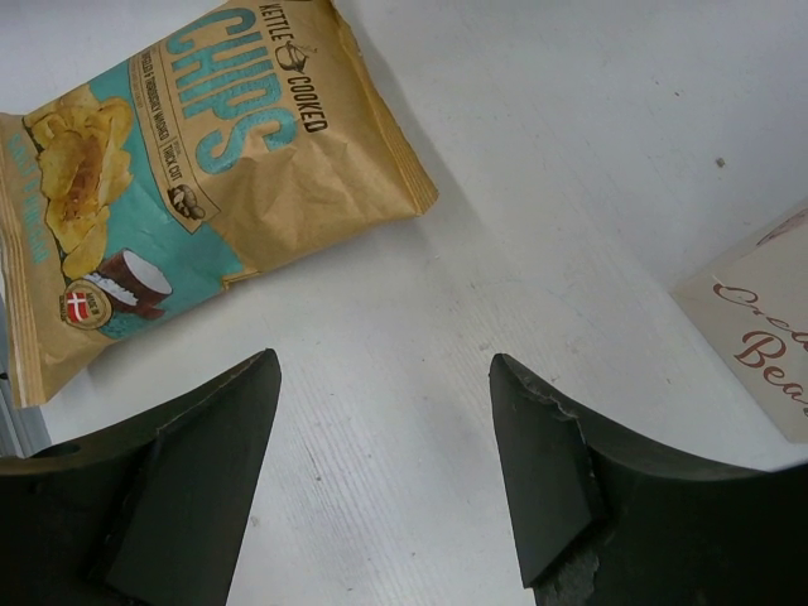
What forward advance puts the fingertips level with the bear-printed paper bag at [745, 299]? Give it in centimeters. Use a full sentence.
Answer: The approach-axis offset between the TCP and the bear-printed paper bag at [745, 299] is 8.2 centimeters.
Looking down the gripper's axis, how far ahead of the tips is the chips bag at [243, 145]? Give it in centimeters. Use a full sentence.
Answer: The approach-axis offset between the TCP and the chips bag at [243, 145] is 14.0 centimeters.
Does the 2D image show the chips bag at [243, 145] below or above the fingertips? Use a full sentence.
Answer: The chips bag at [243, 145] appears above the fingertips in the 2D image.
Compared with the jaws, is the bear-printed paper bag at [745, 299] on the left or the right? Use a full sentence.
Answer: For alignment with the bear-printed paper bag at [745, 299], the direction of travel is right.
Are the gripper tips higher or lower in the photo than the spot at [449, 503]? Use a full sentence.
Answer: In the photo, the gripper tips appear higher than the spot at [449, 503].
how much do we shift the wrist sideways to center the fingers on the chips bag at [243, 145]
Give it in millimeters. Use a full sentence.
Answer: With respect to the gripper tips, the lateral displacement of the chips bag at [243, 145] is 76 millimeters to the left.
